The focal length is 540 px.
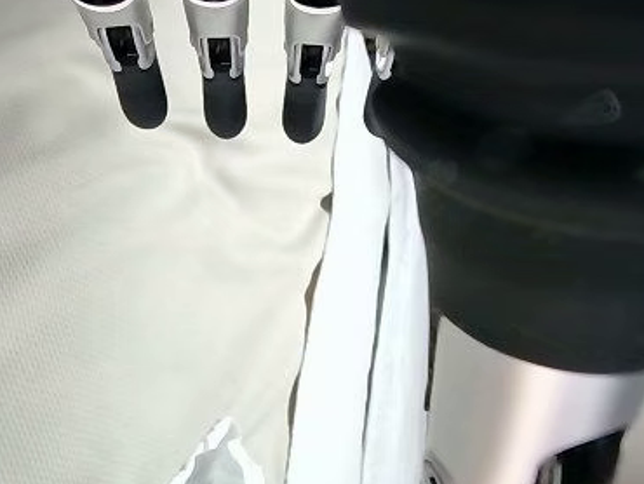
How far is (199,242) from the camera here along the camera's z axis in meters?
0.406

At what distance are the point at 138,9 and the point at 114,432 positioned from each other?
269mm

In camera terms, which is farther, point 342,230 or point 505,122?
point 342,230

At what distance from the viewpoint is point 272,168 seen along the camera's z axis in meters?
0.533

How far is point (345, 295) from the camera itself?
2.603ft

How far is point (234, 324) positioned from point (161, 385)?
0.106m

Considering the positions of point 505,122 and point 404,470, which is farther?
point 404,470

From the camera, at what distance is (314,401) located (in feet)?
2.153

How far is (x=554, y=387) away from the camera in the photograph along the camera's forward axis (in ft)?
0.211

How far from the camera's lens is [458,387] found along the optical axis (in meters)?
0.072

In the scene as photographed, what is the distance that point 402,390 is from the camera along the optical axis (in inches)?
42.72

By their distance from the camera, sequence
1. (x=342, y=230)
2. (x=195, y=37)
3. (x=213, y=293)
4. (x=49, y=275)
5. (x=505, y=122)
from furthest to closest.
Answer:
(x=342, y=230) > (x=213, y=293) > (x=49, y=275) > (x=195, y=37) > (x=505, y=122)

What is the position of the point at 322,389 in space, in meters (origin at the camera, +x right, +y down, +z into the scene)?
(0.001, 0.186, 0.690)

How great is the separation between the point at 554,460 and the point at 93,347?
0.290m

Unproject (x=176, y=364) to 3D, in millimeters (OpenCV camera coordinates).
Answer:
(-102, 87, 374)

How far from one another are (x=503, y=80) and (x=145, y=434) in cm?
34.6

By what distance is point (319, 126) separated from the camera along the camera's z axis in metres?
0.172

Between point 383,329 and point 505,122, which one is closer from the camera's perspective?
point 505,122

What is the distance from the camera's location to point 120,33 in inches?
5.21

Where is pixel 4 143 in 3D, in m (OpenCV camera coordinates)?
(-0.187, -0.058, 0.302)

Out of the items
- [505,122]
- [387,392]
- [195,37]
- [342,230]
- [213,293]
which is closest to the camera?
[505,122]

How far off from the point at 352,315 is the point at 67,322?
1.910ft

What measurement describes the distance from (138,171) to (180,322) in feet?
0.366
